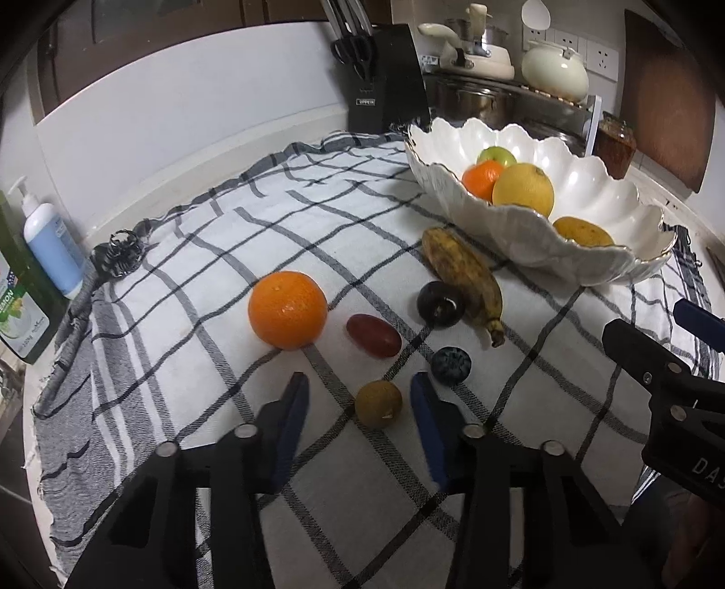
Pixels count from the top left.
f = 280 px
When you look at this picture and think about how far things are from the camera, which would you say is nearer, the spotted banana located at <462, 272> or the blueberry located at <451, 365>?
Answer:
blueberry
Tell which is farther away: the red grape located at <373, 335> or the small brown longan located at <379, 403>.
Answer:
red grape
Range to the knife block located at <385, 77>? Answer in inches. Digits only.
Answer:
13.4
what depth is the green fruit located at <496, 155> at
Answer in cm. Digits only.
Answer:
23.6
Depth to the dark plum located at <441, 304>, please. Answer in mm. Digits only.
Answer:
152
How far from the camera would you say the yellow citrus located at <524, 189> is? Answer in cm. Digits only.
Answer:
16.7
